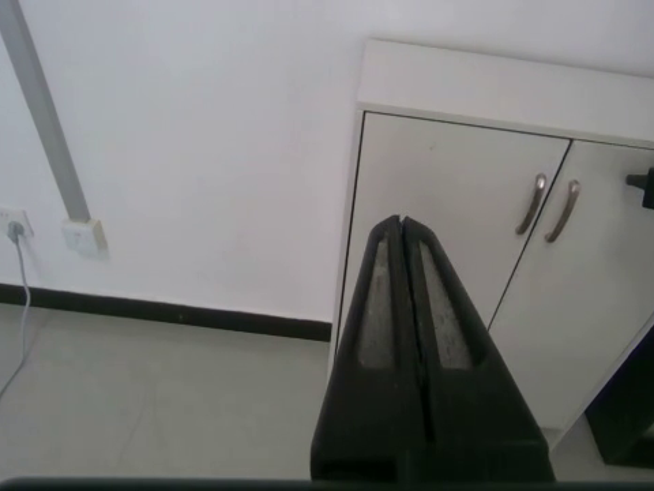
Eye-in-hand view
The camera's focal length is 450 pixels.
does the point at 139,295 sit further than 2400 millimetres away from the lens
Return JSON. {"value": false}
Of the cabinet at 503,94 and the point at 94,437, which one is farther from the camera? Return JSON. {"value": "point at 94,437"}
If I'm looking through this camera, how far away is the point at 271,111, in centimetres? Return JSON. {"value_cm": 79.0}
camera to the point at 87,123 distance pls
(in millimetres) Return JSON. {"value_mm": 847}
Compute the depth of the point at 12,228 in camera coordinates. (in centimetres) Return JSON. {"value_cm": 102.9}
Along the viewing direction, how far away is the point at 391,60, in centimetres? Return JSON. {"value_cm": 60.3}
